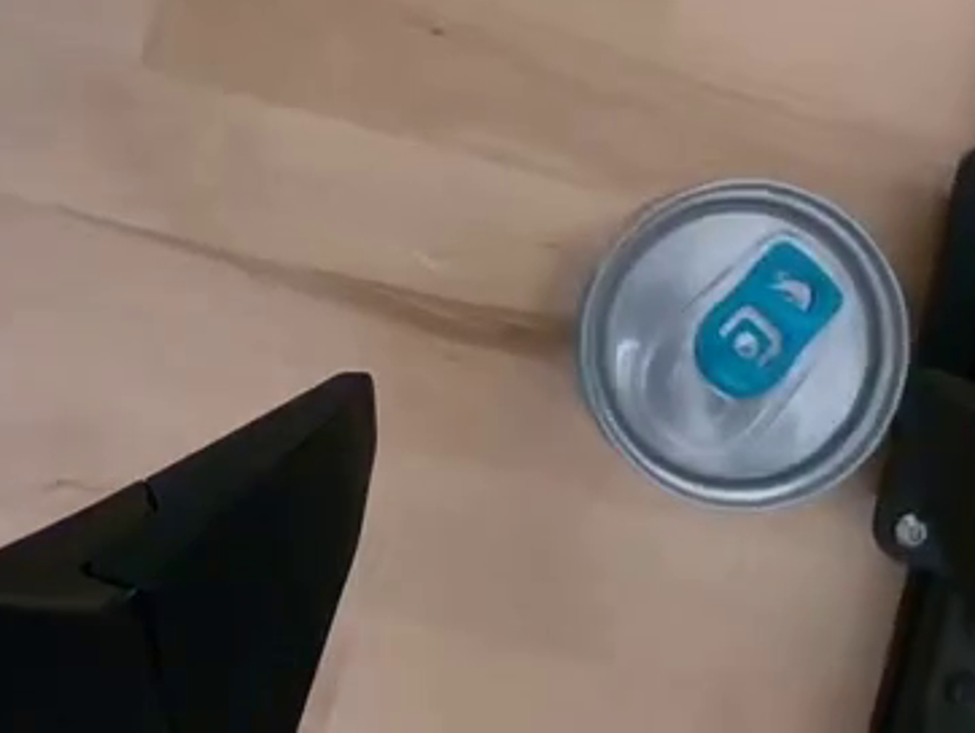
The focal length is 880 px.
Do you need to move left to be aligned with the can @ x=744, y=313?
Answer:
No.
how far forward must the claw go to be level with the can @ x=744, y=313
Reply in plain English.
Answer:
The forward offset of the can @ x=744, y=313 from the gripper's fingertips along the approach axis is 126 mm.
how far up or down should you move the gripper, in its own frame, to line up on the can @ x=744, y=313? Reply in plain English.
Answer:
The up/down offset of the can @ x=744, y=313 from the tool axis, in the gripper's own frame, is 45 mm down.
